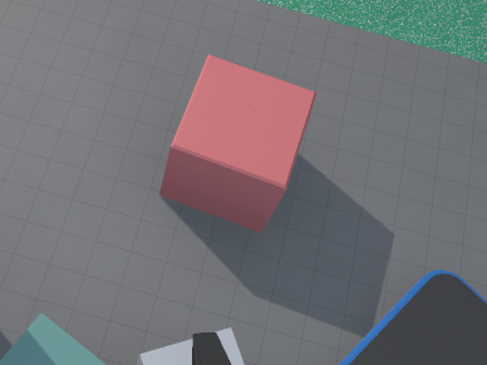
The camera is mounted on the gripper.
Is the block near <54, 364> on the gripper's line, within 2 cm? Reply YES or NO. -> NO
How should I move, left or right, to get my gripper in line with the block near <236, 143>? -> Right
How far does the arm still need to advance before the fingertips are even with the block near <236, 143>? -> 9.7 cm
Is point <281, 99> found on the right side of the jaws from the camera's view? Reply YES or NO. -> YES
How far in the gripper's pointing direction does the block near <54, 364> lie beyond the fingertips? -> 4.2 cm
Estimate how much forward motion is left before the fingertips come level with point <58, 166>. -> 12.5 cm
